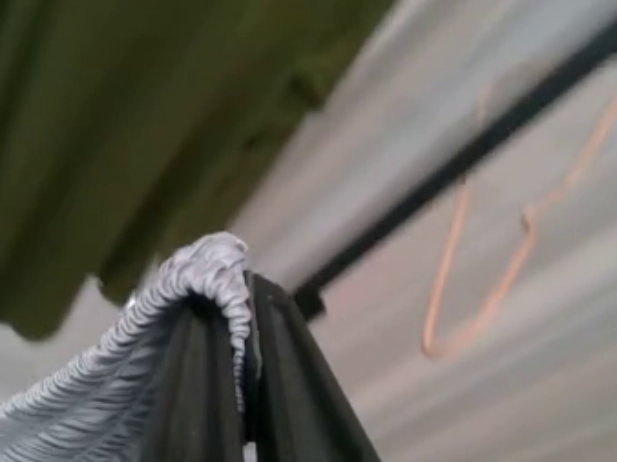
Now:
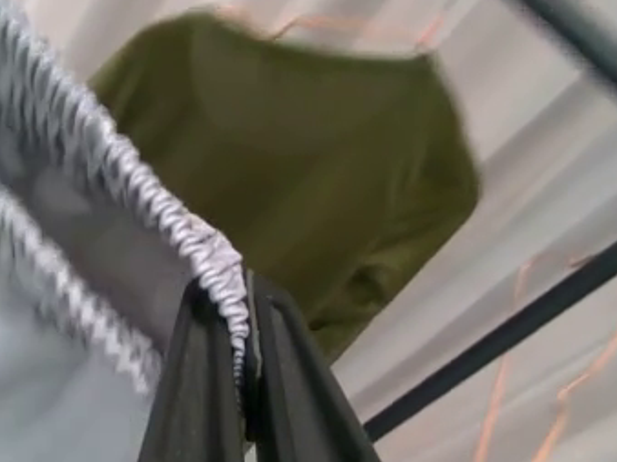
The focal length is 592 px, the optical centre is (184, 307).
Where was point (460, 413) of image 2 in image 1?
[414, 267]
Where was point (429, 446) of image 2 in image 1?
[383, 303]
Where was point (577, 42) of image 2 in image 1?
out of view
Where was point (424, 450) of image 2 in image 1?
[376, 310]
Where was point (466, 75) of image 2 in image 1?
out of view
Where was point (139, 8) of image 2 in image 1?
out of view
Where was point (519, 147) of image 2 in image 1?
out of view
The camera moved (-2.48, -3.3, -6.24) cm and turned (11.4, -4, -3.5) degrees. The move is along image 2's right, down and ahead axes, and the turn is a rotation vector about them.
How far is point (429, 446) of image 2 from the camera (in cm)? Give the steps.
Same point in image 1: (383, 303)
Lens distortion: small
With the camera's turn undone = (383, 303) rotated by (-11.4, 4, 3.5) degrees = (431, 438)
Parallax in y = 438 - 446 = -8 px, too small to triangulate
Depth ≈ 123.6 cm
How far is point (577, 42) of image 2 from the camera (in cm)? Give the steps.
Same point in image 1: out of view, so can't triangulate
Depth ≈ 48.9 cm
